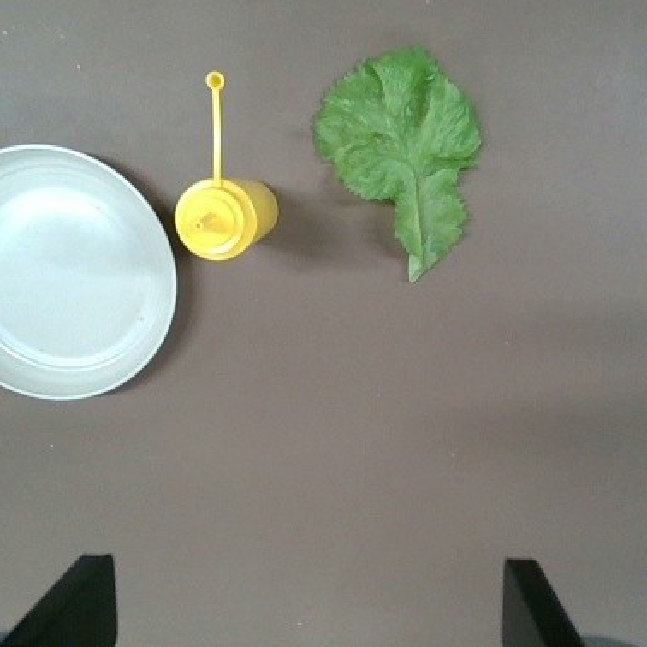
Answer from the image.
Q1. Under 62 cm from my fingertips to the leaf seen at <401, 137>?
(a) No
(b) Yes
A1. (b) Yes

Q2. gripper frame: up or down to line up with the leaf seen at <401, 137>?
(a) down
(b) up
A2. (b) up

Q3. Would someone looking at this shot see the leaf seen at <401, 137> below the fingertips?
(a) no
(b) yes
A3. (a) no

